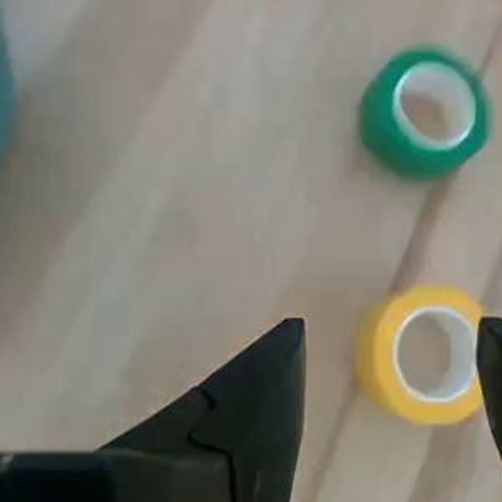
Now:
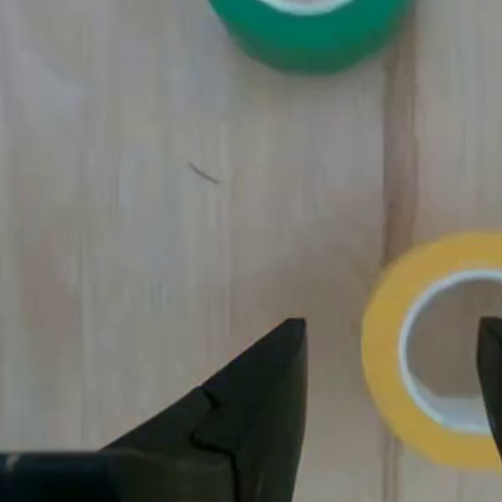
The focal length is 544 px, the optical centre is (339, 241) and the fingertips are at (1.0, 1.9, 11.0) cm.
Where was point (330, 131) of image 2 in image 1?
[388, 211]
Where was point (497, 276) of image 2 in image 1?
[451, 312]
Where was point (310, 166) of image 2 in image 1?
[371, 224]
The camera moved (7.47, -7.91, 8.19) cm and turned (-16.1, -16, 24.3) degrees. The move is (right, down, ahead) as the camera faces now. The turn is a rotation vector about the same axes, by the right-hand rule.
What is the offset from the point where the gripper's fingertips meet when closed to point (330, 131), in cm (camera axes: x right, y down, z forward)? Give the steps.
Same point in image 1: (388, 211)
Lens distortion: small
Corrected for the turn = (388, 211) rotated by (16.1, 16, -24.3) degrees = (499, -8)
Disparity in x = 499 - 330 = 169 px
Pixels from centre = 499 - 339 = 160 px
Depth = (focal length * move right - pixels from centre * move ahead) / disparity = (544 * 7.47 - 160 * 8.19) / 169 = (4063.68 - 1310.4) / 169 = 2753.28 / 169 = 16.3 cm
Right of the camera = (x - centre x) * depth / focal length = (330 - 339) * 16.3 / 544 = -0.3 cm
Down from the camera = (y - centre y) * depth / focal length = (131 - 241) * 16.3 / 544 = -3.3 cm
From the fingertips = (right, down, depth) - fingertips = (-0.3, -3.3, 16.3) - (1.0, 1.9, 11.0) = (-1.3, -5.2, 5.3) cm
Between the fingers? no
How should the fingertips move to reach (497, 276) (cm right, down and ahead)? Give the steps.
Same point in image 1: (451, 312)
Lens distortion: small
Corrected for the turn = (451, 312) rotated by (16.1, 16, -24.3) degrees = (612, 67)
Disparity in y = 67 - 276 = -209 px
Pixels from centre = 67 - 241 = -174 px
Depth = (focal length * move down - pixels from centre * move ahead) / disparity = (544 * (-7.91) - (-174) * 8.19) / (-209) = (-4303.04 - (-1425.06)) / (-209) = -2877.98 / (-209) = 13.8 cm
Right of the camera = (x - centre x) * depth / focal length = (497 - 339) * 13.8 / 544 = 4.0 cm
Down from the camera = (y - centre y) * depth / focal length = (276 - 241) * 13.8 / 544 = 0.9 cm
From the fingertips = (right, down, depth) - fingertips = (4.0, 0.9, 13.8) - (1.0, 1.9, 11.0) = (3.0, -1.0, 2.8) cm
Between the fingers? no
